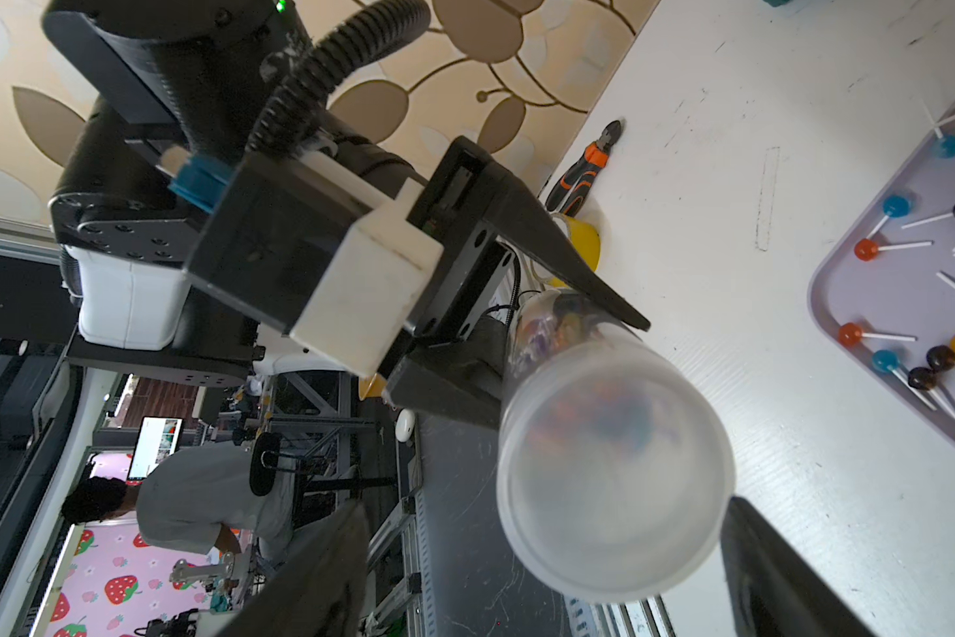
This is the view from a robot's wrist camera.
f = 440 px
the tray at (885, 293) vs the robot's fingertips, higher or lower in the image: higher
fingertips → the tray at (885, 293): 31.8 centimetres
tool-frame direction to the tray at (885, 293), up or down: down
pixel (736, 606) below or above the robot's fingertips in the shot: below
